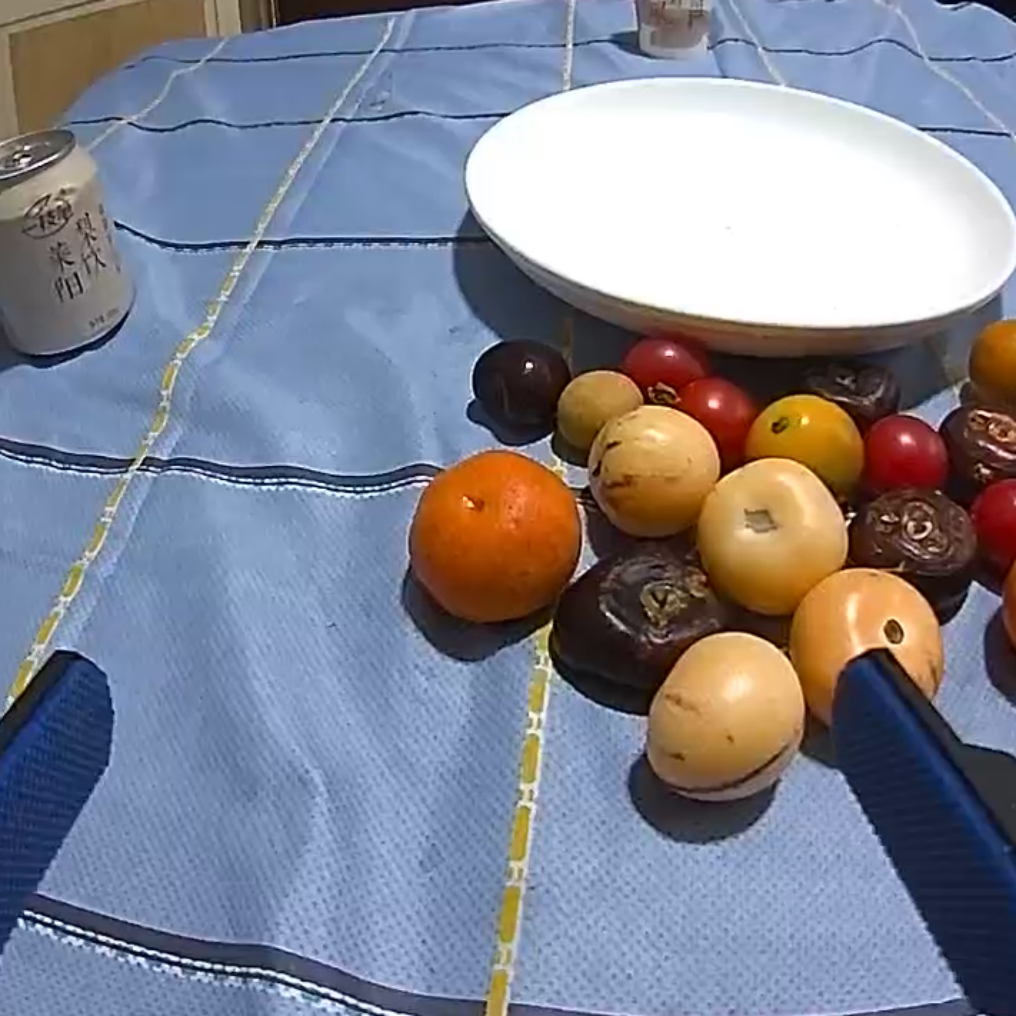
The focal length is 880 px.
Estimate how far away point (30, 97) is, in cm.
138.2
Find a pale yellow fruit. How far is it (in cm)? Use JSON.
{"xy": [725, 715], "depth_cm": 18.0}
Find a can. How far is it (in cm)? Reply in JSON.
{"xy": [35, 212], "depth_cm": 32.6}
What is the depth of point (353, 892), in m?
0.182
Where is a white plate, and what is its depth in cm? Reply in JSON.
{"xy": [756, 219], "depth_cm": 40.0}
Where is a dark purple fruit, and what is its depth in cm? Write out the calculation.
Position in the image: (519, 380)
Opposite edges: (473, 367), (558, 399)
Size in the image = √((558 - 473)² + (399 - 367)²) = 91 px
True size ≈ 3.1 cm
Distance = focal length · true size / size in the image = 880 · 3.1 / 91 = 30.0 cm
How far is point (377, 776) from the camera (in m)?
0.207
